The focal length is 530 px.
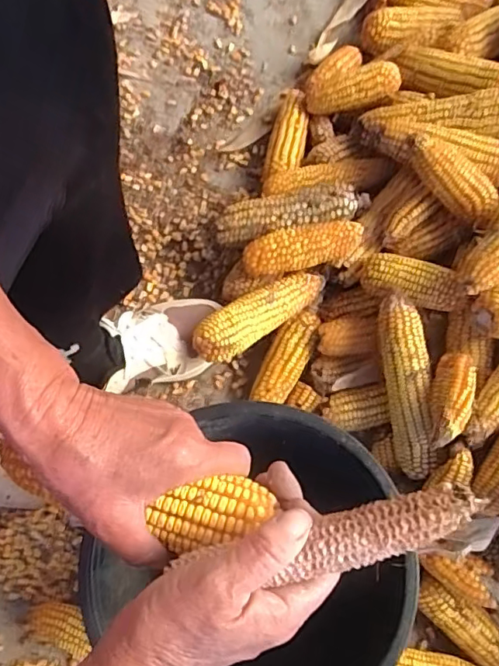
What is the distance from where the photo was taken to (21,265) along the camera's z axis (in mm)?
325

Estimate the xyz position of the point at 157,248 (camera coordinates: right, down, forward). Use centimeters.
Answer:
(-11.9, -10.5, 70.6)

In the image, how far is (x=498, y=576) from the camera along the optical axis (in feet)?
1.686

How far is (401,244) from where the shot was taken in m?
0.623

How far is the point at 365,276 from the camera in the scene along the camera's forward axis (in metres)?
0.602

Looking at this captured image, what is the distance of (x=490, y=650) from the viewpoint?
0.510 m

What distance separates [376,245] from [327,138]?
181 mm

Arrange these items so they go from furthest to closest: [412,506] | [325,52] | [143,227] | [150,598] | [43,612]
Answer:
[325,52], [143,227], [43,612], [412,506], [150,598]

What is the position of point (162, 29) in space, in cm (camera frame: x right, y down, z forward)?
(-12.7, -43.0, 83.5)

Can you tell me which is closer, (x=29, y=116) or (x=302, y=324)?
(x=29, y=116)

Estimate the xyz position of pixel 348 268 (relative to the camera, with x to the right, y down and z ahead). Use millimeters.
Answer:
(112, -71, 624)

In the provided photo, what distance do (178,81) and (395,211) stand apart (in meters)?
0.383

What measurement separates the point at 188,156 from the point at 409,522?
2.052 feet

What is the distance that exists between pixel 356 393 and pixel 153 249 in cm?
31.9

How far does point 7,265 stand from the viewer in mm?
313

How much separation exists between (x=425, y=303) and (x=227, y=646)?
448mm

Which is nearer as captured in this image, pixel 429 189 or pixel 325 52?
pixel 429 189

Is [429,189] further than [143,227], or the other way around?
[143,227]

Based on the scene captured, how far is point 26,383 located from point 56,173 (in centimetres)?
11.9

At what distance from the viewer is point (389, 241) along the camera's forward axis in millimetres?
619

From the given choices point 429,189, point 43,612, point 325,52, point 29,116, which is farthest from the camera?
point 325,52

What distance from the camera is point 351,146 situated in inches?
27.43

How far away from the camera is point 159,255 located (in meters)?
0.702
